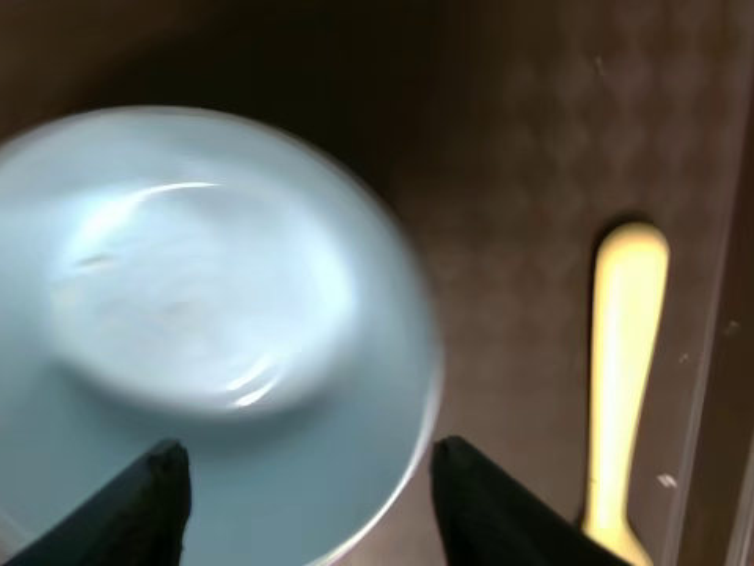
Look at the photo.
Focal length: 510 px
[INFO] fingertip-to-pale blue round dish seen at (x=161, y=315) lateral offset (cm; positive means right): -4.4
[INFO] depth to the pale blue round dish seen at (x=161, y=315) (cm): 16.0
